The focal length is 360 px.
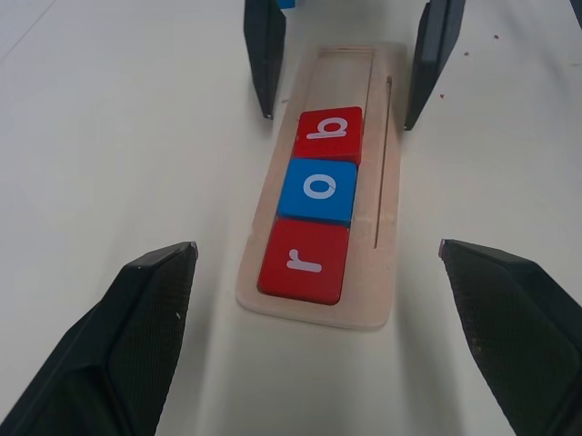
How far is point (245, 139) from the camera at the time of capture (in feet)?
0.56

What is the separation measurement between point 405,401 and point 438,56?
12.1 cm

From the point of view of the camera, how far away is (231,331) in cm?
12.3

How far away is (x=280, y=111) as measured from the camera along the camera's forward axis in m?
0.18

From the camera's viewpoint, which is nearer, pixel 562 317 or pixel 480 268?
pixel 562 317

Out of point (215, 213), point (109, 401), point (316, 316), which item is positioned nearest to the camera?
point (109, 401)

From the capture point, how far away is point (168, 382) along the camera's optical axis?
79 millimetres

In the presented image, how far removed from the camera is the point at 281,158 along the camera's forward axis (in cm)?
15.3

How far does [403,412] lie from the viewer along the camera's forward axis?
0.10 metres

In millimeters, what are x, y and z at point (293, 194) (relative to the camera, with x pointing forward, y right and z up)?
(132, 1, 9)

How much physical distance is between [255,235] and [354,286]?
0.133 ft

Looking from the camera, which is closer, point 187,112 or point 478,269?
point 478,269

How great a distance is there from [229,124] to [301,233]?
8.3 centimetres

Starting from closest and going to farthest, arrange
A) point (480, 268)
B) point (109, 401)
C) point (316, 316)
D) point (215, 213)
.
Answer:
point (109, 401)
point (480, 268)
point (316, 316)
point (215, 213)

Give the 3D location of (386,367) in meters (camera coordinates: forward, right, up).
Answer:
(0.112, 0.030, -0.047)

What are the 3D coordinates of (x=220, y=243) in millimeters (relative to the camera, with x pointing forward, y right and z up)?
(143, -28, -10)

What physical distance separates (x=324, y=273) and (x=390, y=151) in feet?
0.21

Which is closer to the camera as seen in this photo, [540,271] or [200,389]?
[540,271]

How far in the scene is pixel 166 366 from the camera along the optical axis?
0.253ft

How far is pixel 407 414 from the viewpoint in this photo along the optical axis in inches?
4.12

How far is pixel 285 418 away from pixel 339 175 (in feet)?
0.28

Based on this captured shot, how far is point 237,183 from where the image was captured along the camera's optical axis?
0.16 metres
